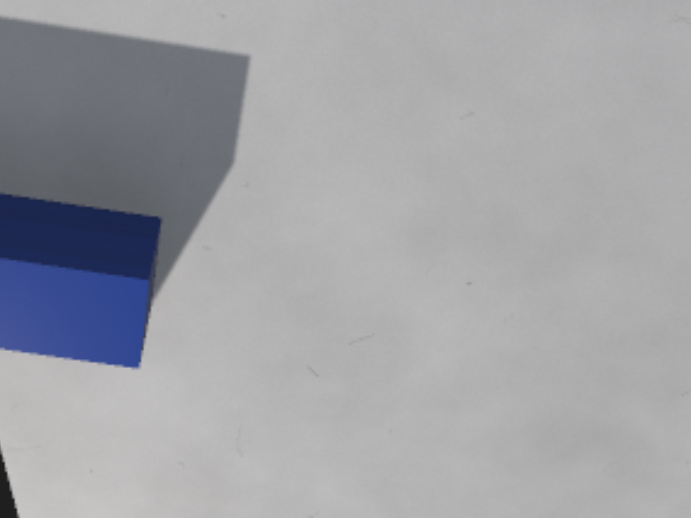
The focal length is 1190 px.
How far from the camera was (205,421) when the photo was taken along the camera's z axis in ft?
1.365

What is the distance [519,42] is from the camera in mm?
335

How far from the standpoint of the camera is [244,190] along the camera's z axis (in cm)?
36.1

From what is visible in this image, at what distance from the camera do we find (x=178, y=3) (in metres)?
0.327

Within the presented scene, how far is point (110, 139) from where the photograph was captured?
0.351m

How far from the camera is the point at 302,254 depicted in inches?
14.76

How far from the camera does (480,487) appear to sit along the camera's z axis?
0.435 metres

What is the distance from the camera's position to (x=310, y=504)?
440 mm
